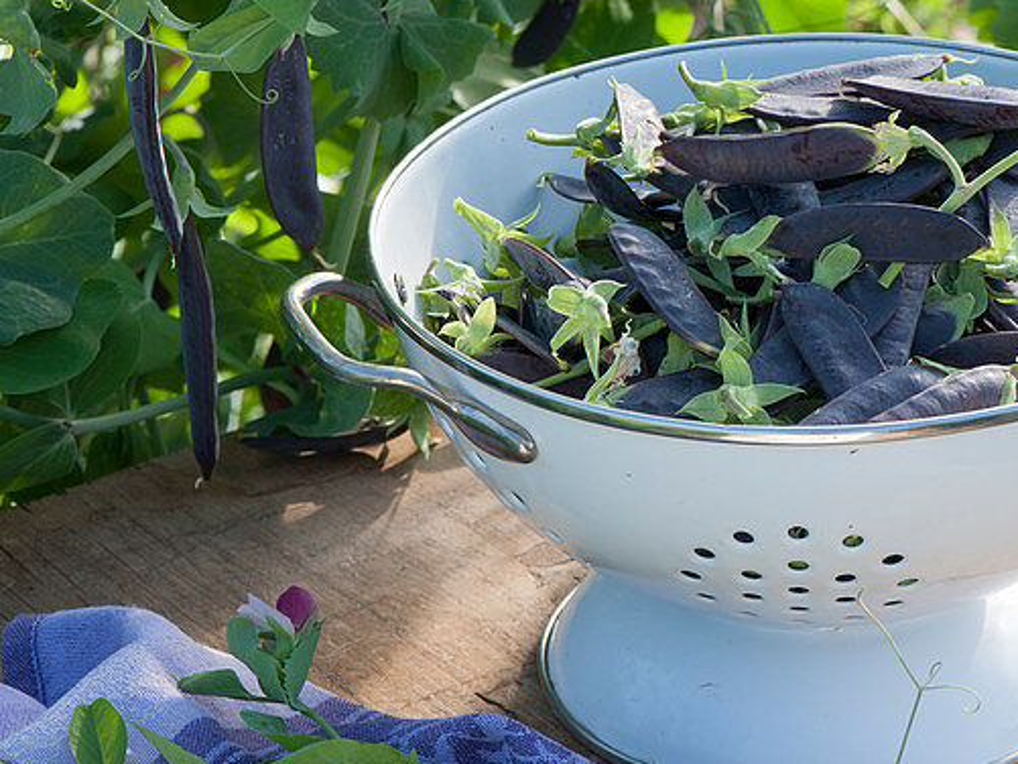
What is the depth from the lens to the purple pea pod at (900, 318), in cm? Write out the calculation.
Edge pixels: (914, 264), (886, 368)
Real size parallel to the image plane: about 3.2 cm
Size in pixels = sqrt((914 - 886)^2 + (368 - 264)^2) = 108 px
Focal length: about 5250 px
Depth = focal length * real size / size in pixels = 5250 * 3.2 / 108 = 155.6 cm
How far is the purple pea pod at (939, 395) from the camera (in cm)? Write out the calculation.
Edge pixels: (873, 419), (1014, 383)
Real size parallel to the image plane: about 4.2 cm
Size in pixels = sqrt((1014 - 873)^2 + (419 - 383)^2) = 146 px
Depth = focal length * real size / size in pixels = 5250 * 4.2 / 146 = 151.0 cm
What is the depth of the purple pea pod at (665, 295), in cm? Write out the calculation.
Edge pixels: (624, 220), (716, 352)
Real size parallel to the image plane: about 4.7 cm
Size in pixels = sqrt((716 - 624)^2 + (352 - 220)^2) = 161 px
Depth = focal length * real size / size in pixels = 5250 * 4.7 / 161 = 153.3 cm
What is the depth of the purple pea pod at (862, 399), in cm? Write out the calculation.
Edge pixels: (811, 426), (919, 365)
Real size parallel to the image plane: about 3.6 cm
Size in pixels = sqrt((919 - 811)^2 + (426 - 365)^2) = 124 px
Depth = focal length * real size / size in pixels = 5250 * 3.6 / 124 = 152.4 cm
